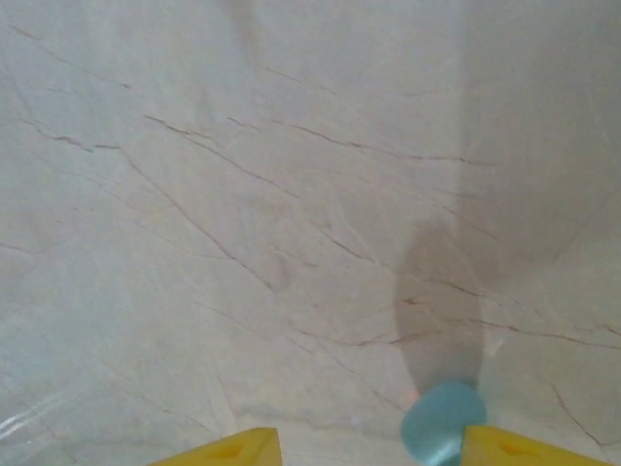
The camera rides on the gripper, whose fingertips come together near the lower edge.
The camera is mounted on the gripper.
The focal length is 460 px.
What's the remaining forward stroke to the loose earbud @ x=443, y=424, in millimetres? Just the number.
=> 9
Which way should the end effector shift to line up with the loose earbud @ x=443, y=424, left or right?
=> right
